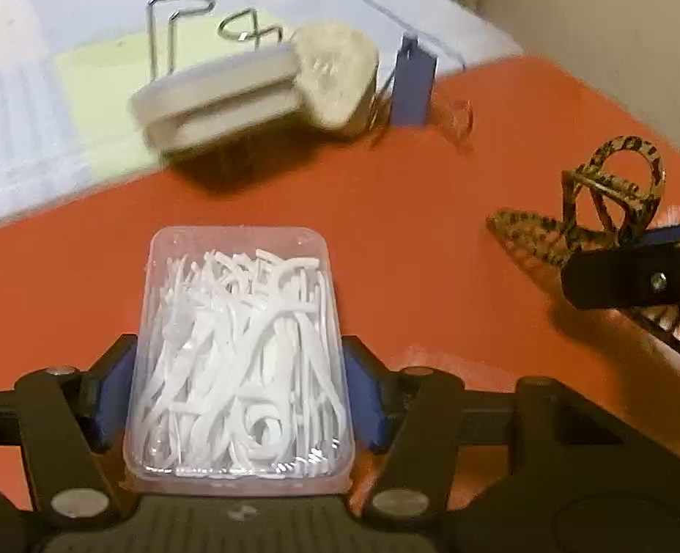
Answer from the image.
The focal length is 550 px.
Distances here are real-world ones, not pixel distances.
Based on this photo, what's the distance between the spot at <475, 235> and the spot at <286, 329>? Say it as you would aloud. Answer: Eleven centimetres
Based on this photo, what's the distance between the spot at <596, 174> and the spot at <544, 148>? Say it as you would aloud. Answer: Eleven centimetres
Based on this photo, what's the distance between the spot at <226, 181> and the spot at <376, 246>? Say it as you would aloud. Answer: Seven centimetres
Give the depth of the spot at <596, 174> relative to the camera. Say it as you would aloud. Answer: Seventeen centimetres
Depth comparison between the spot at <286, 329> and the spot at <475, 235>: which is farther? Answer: The spot at <475, 235>
